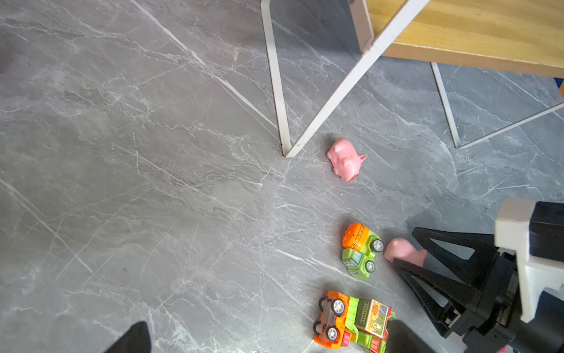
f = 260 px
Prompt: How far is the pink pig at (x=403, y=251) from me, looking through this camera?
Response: Close to 30.0 cm.

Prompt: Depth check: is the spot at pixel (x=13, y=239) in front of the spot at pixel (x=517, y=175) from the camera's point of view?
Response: Yes

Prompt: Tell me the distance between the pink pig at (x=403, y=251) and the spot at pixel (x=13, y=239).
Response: approx 36.8 cm

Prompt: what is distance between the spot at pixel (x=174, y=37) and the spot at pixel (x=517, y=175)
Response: It's about 54.6 cm.

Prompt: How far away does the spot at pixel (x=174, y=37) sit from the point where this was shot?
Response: Close to 29.9 cm.

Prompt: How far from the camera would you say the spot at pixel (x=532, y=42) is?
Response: Its depth is about 22.5 cm.

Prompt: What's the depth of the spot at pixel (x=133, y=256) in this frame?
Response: 22.4 cm or so.

